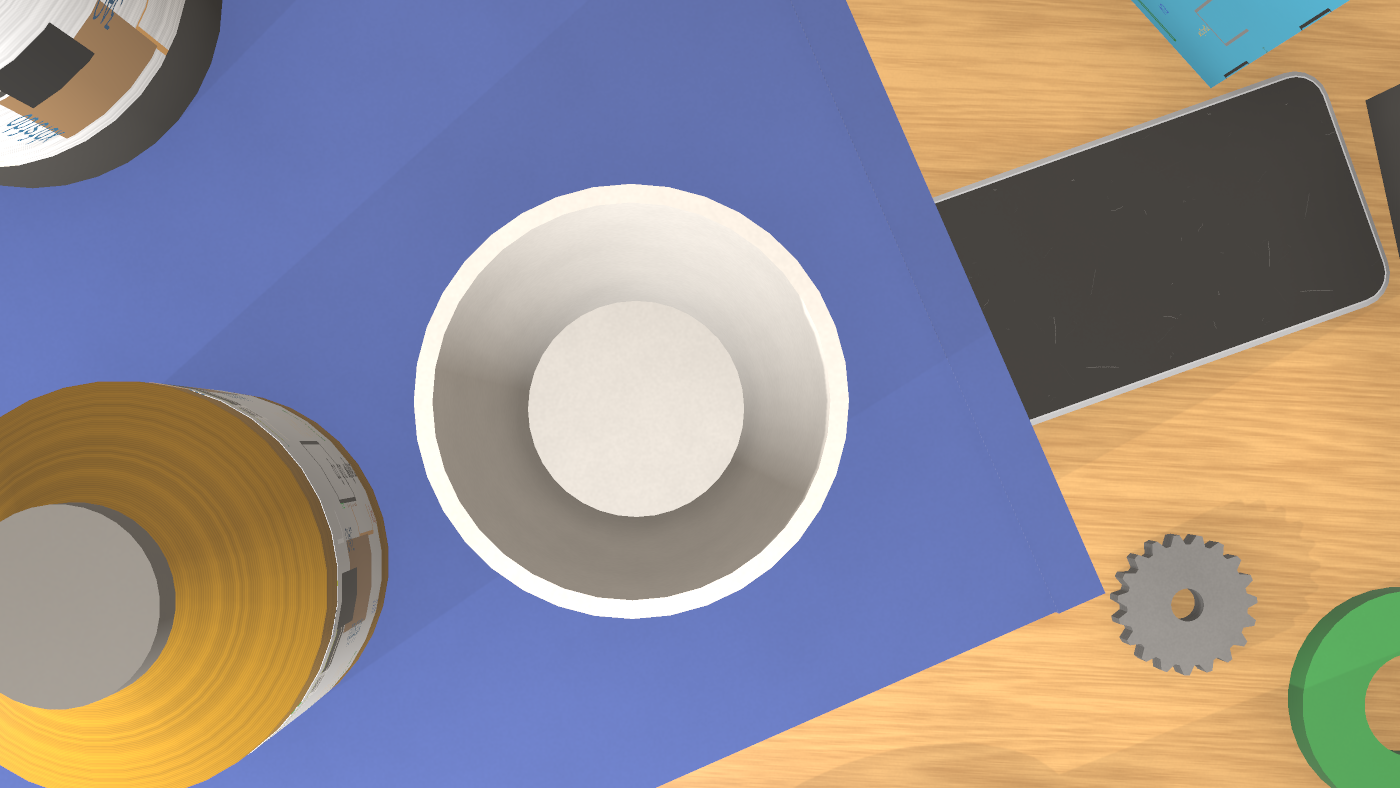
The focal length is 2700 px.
The phone seen at (1168, 244) and the gear seen at (1209, 611) sit about 11 centimeters from each other.
Of the two, the cup seen at (631, 401) and the phone seen at (1168, 244), the farther is the phone.
The direct distance between the bottle seen at (173, 580) and the cup seen at (631, 401) works out to 15 centimeters.
A string stretched from point (494, 144) to point (1365, 239) would measure 38 centimeters.
